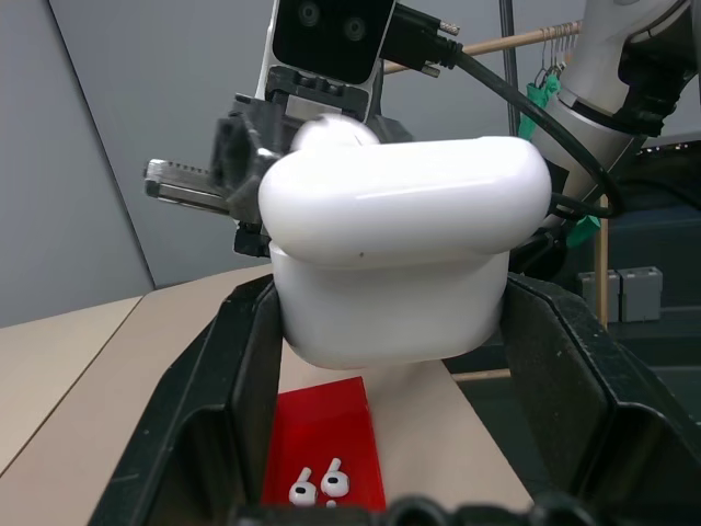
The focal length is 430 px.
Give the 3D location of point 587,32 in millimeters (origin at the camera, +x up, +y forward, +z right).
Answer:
(138, 248, 141)

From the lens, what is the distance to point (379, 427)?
1.031ft

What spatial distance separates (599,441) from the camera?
0.061 meters

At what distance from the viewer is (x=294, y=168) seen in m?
0.072

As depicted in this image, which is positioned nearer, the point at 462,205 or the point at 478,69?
the point at 462,205

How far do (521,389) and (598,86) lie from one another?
9.44 inches

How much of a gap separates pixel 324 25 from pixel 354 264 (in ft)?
0.374

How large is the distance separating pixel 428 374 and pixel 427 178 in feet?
1.037

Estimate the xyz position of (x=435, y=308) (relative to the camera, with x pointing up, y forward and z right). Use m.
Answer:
(-0.009, 0.090, 0.018)

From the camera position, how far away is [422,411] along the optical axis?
1.052 feet

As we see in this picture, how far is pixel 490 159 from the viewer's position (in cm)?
7.0

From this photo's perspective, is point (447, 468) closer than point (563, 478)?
No

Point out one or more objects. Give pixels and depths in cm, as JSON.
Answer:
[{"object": "case", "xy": [399, 252], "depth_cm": 7.3}]

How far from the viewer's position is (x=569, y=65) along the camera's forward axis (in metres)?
0.267

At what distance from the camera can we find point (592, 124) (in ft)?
0.857

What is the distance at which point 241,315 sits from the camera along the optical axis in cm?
7.9

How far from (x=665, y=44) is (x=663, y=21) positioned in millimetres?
12

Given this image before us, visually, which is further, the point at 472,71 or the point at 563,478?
the point at 472,71
